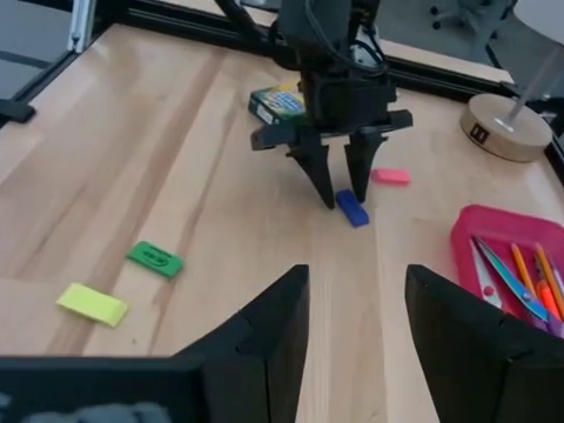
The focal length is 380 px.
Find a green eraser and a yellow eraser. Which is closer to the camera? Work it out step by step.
Green eraser: at (149, 256), depth ≈ 33.5 cm
Yellow eraser: at (98, 306), depth ≈ 29.7 cm
Comparison: 29.7 < 33.5
Closer to the camera: yellow eraser
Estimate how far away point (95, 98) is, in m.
0.471
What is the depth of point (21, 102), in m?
0.428
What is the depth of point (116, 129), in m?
0.442
